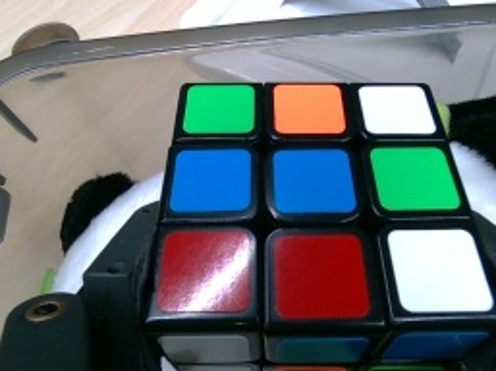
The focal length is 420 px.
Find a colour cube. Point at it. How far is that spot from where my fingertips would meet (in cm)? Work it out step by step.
Where the fingertips would meet: at (303, 238), depth ≈ 11.4 cm
Colour cube: at (323, 298), depth ≈ 6.9 cm
Forward = object depth - fingertip depth = 6.9 - 11.4 = -4.5 cm
Right of the fingertips ≈ 0.0 cm
Down from the fingertips ≈ 0.7 cm
Straight-line distance = sqrt(forward^2 + right^2 + down^2) = sqrt((-4.5)^2 + 0.0^2 + 0.7^2) = 4.6 cm
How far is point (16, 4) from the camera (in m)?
0.33
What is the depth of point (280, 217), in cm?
7.8
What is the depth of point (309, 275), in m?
0.07
